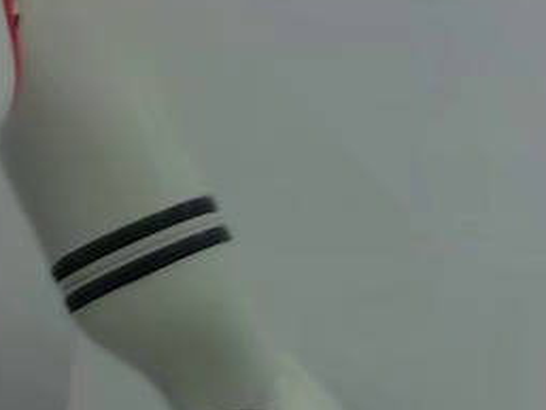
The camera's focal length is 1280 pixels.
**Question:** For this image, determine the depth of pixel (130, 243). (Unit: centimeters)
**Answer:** 46.7 cm

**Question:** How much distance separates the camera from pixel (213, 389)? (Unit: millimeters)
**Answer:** 483 mm

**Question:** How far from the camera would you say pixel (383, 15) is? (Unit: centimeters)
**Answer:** 84.8 cm

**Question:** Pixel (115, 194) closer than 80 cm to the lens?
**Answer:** yes

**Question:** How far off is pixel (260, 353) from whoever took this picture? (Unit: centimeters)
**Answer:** 48.9 cm

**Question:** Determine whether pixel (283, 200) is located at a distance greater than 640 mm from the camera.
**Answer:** yes

